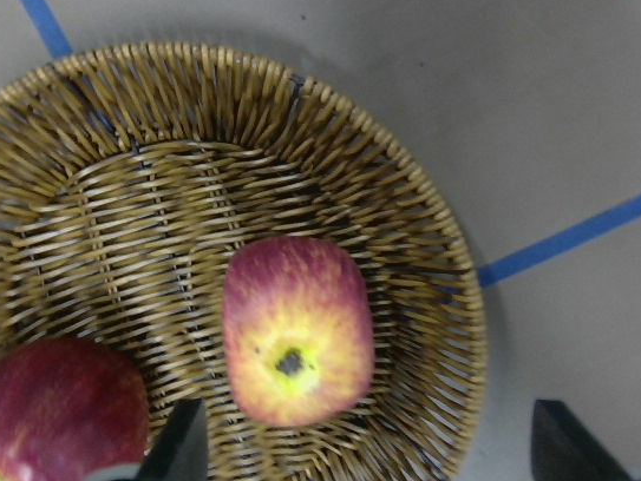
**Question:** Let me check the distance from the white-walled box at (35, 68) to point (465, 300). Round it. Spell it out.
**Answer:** Can't see any white-walled box

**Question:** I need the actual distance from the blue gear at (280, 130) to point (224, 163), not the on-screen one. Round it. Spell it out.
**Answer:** Blue gear not visible

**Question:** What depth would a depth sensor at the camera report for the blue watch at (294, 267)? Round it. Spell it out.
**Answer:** Not in the image

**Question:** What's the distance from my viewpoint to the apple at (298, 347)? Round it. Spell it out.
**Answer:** Twenty-one centimetres

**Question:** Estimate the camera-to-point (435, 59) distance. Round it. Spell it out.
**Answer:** Twenty-four centimetres

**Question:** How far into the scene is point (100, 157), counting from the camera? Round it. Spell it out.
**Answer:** Twenty-five centimetres

